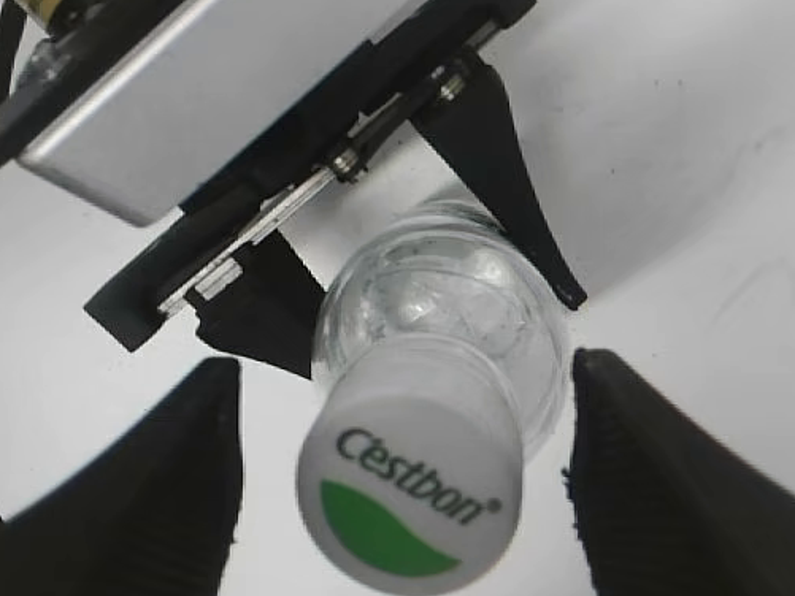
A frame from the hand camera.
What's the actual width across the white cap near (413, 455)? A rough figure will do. 32 mm
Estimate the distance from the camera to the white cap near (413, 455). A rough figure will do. 106 mm
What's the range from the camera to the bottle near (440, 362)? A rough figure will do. 116 mm
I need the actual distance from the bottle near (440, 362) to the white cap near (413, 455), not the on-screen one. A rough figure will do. 16 mm
